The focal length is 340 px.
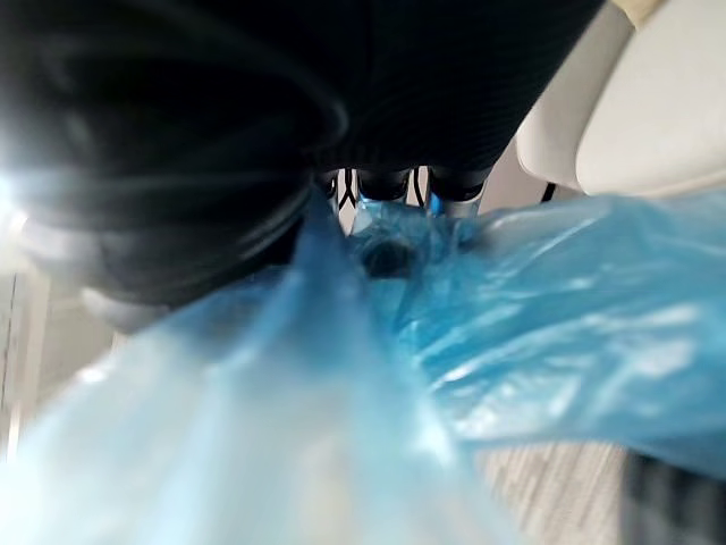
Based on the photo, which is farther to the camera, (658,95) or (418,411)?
(658,95)

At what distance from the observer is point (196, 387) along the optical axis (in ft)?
0.30

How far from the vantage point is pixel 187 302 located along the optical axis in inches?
2.53

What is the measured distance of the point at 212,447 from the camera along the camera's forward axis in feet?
0.33

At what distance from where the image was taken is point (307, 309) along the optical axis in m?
0.09

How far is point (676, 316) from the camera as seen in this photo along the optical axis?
0.12 m

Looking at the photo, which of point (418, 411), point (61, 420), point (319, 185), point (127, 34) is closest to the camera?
point (127, 34)

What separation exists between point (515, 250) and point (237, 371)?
102mm

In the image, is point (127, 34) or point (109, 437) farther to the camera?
point (109, 437)

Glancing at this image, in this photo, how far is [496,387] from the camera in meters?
0.13

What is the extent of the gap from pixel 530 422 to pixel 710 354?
6.5cm

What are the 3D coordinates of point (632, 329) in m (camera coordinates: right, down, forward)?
(0.103, 0.016, 0.125)

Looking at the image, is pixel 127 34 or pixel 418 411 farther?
pixel 418 411

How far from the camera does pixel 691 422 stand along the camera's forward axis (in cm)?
12.2

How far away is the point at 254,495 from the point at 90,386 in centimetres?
7.9

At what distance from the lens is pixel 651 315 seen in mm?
125

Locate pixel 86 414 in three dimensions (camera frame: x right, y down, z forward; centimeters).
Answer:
(-11.0, 5.3, 14.1)

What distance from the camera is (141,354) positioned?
7.9cm

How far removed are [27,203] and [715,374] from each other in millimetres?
186

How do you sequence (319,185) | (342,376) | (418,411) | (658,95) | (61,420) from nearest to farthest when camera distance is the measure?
1. (319,185)
2. (342,376)
3. (418,411)
4. (61,420)
5. (658,95)

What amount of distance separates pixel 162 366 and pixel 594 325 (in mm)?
143

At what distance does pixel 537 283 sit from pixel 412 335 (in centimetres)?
5.2

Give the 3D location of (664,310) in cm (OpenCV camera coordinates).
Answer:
(11.4, 0.9, 12.4)
